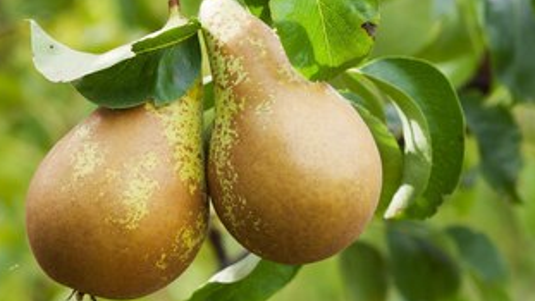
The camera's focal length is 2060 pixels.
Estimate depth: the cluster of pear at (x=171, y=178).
70.1 centimeters
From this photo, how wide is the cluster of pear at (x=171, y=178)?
12.0 centimeters
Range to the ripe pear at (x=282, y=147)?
69.9 centimeters
